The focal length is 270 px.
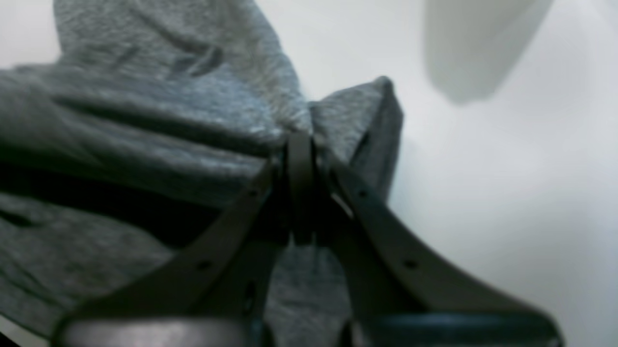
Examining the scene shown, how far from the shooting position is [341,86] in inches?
8.18

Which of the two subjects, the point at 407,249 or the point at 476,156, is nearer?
the point at 407,249

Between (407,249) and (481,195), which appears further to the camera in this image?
(481,195)

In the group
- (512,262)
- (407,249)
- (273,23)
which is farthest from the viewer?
(273,23)

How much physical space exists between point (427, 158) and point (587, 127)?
0.484ft

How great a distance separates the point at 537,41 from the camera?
239mm

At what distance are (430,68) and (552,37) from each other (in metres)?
0.133

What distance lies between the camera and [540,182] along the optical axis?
198mm

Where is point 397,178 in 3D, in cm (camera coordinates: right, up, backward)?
(6.2, -0.3, -18.9)

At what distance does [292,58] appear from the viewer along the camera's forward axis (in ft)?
0.694

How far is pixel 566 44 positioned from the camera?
0.242 metres

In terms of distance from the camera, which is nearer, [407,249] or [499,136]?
[407,249]

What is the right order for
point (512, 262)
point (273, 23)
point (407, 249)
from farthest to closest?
point (273, 23) → point (512, 262) → point (407, 249)

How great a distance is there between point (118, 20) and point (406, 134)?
235 millimetres

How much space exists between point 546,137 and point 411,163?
11.8 centimetres

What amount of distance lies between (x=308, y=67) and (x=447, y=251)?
0.554ft

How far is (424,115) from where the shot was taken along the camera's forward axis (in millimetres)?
206

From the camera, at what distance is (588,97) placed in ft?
0.740

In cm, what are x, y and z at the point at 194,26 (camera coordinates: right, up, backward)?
(-8.7, 11.1, -19.8)

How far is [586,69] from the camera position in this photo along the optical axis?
235mm

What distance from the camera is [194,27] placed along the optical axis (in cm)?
19.7

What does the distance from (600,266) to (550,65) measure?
169mm

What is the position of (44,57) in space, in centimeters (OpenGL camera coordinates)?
(-19.9, 8.7, -19.4)
